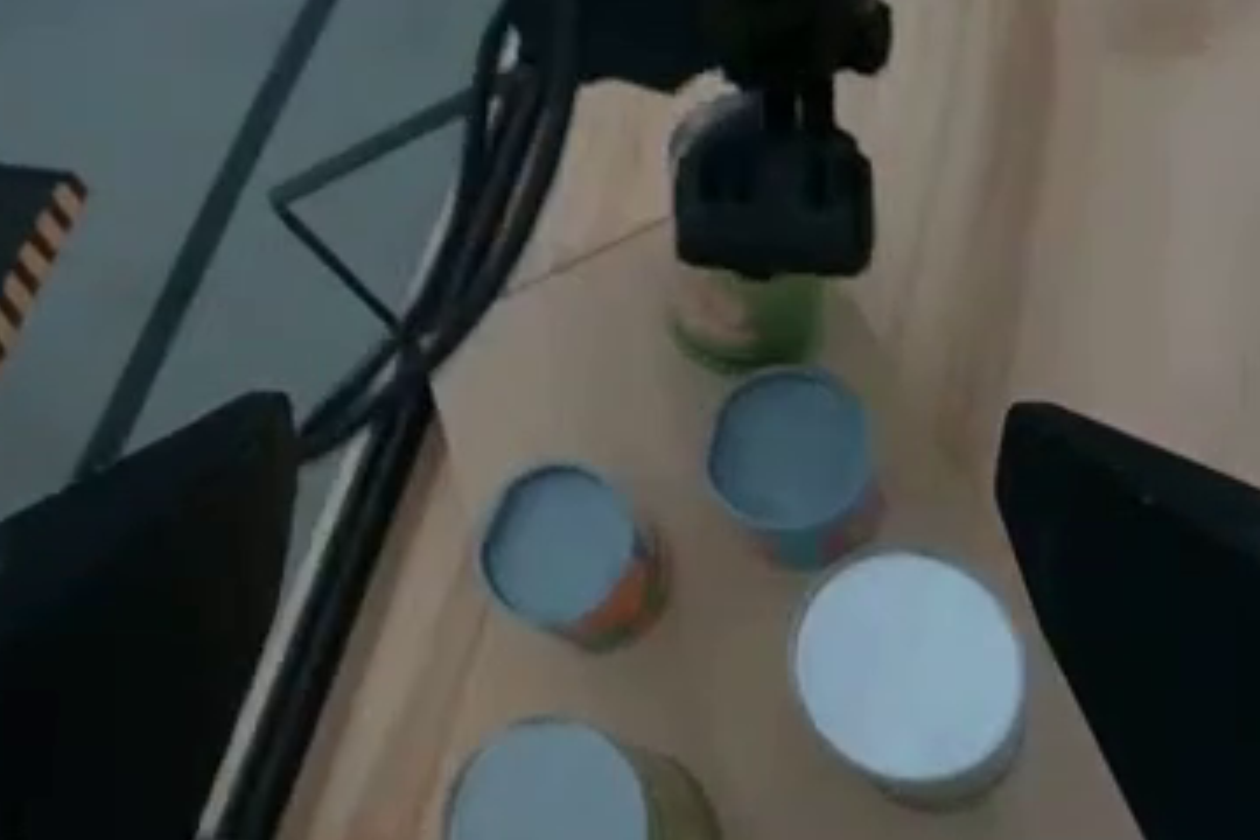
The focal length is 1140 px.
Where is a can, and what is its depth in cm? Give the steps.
Location: (908, 677)
Opposite edges: (792, 679), (1023, 679)
Size in the image = 1023 − 792 = 231 px
Physical size ≈ 6.5 cm
Distance = focal length × physical size ÷ size in the image = 1140 × 6.5 ÷ 231 = 32.1 cm
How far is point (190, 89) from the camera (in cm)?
213.5
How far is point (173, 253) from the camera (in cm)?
193.7
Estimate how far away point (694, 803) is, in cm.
39.5
